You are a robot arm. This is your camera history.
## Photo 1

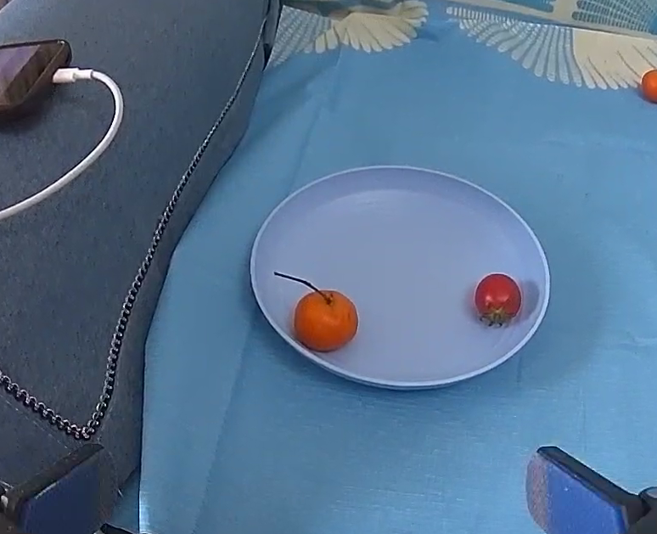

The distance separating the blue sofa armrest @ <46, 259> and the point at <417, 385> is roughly twenty-two centimetres.
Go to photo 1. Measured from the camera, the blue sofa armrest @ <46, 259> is thirty centimetres away.
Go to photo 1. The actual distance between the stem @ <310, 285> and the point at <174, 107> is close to sixteen centimetres.
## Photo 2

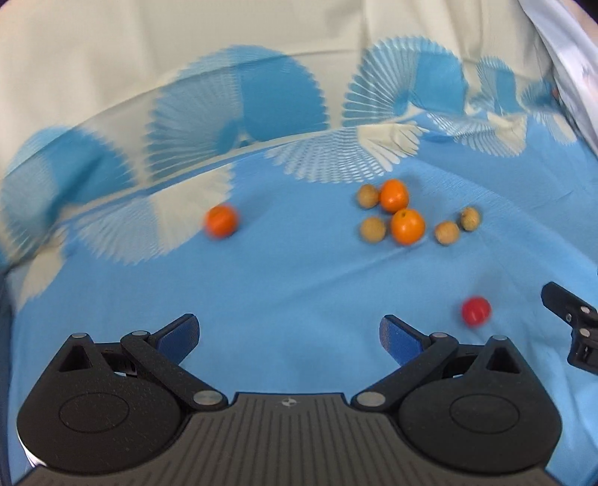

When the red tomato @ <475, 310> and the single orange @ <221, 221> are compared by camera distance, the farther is the single orange.
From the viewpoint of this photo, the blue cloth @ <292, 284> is twenty-seven centimetres away.
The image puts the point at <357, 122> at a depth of forty-one centimetres.
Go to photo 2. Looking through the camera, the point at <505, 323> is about twenty-two centimetres away.
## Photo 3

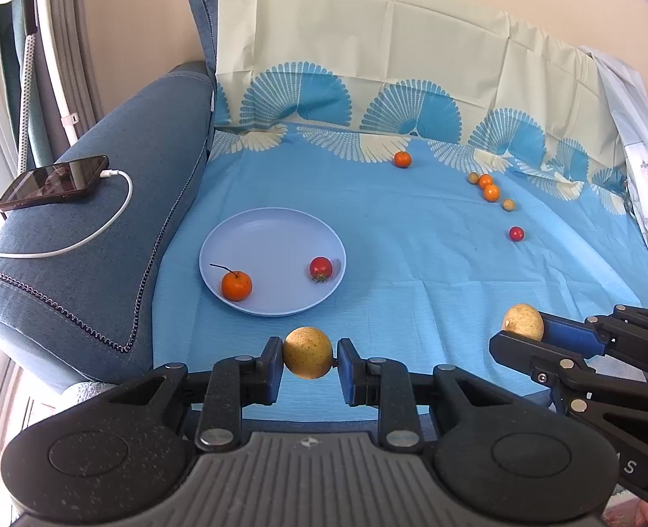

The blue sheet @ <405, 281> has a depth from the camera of forty-five centimetres.
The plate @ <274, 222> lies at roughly forty-eight centimetres from the camera.
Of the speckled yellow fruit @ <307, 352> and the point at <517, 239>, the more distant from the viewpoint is the point at <517, 239>.
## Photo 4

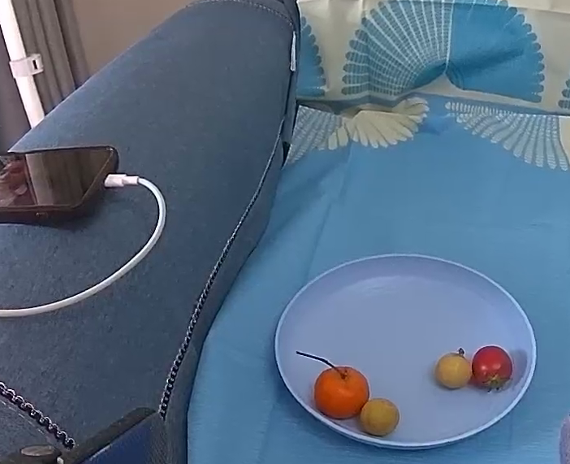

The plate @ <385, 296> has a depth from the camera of fifty-one centimetres.
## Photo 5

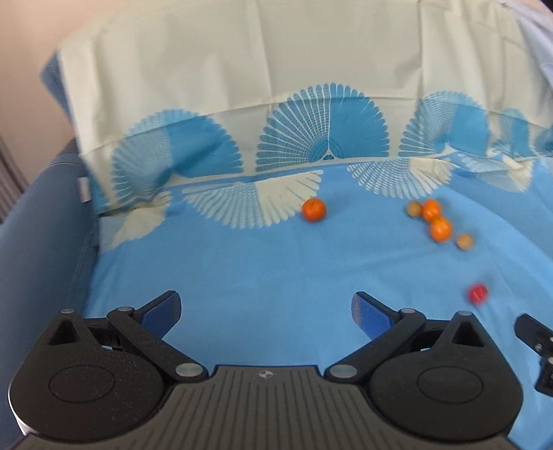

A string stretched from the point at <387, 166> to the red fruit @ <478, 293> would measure twenty-eight centimetres.
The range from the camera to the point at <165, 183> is forty-eight centimetres.
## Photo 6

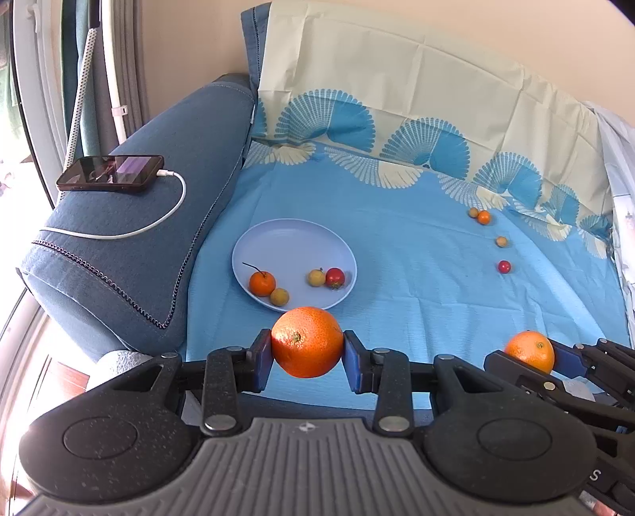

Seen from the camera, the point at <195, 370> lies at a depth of nine centimetres.
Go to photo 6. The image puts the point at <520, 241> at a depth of sixty-two centimetres.
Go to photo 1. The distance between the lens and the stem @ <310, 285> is forty-two centimetres.
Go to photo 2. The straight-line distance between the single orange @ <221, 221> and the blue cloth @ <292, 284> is eleven centimetres.
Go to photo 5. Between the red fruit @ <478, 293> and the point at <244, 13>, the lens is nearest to the red fruit @ <478, 293>.
